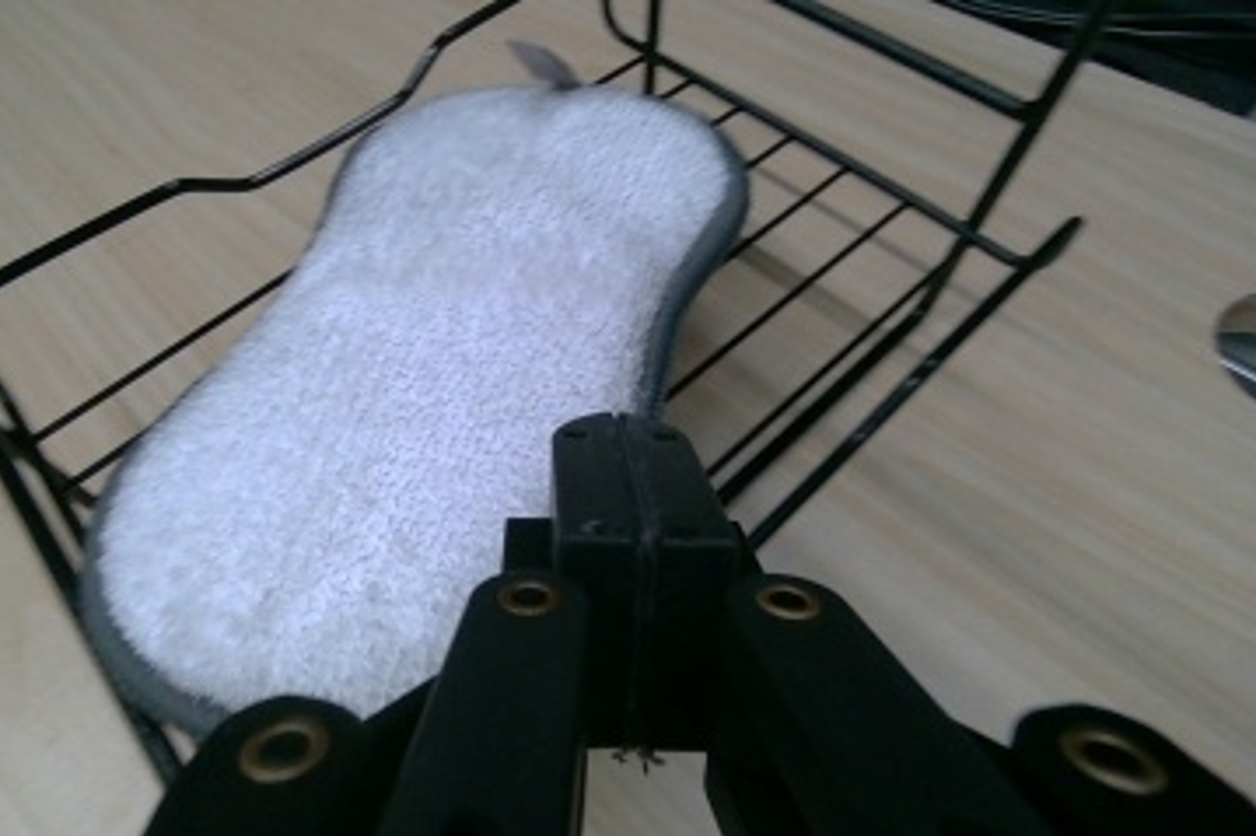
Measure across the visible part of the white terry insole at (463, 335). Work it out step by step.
True span ≈ 15.4 cm
Opposite edges: (176, 723), (639, 99)
Span in the image = √((639 − 176)² + (723 − 99)²) = 777 px
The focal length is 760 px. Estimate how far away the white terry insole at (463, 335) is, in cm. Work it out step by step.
Distance = focal length × true span ÷ span in the image = 760 × 15.4 ÷ 777 = 15.1 cm
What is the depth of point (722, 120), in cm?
24.7
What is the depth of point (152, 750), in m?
0.161
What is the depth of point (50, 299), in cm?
23.3
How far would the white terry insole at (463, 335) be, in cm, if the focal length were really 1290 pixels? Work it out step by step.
Distance = focal length × true span ÷ span in the image = 1290 × 15.4 ÷ 777 = 25.6 cm
